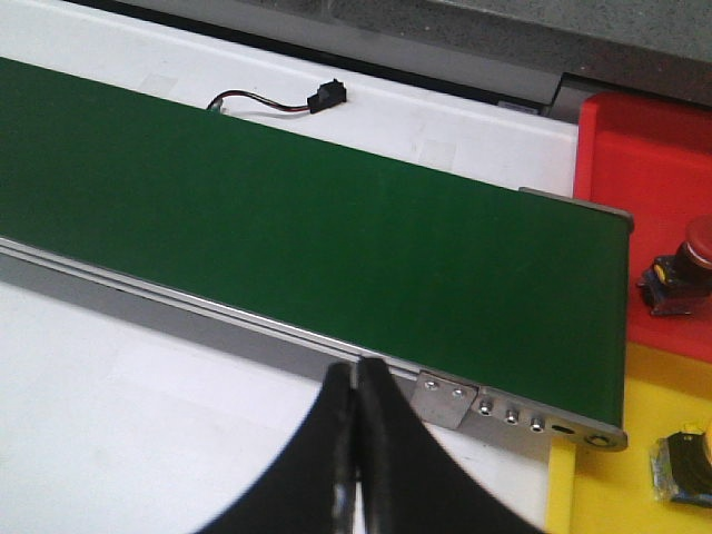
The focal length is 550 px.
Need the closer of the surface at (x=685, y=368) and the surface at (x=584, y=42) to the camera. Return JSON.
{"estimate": "surface at (x=685, y=368)"}
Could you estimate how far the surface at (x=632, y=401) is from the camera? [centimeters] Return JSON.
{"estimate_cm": 36.8}
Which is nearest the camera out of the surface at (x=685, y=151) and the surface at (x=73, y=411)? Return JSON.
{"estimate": "surface at (x=73, y=411)"}
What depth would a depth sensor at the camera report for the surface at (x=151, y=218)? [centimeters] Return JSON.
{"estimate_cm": 35.5}
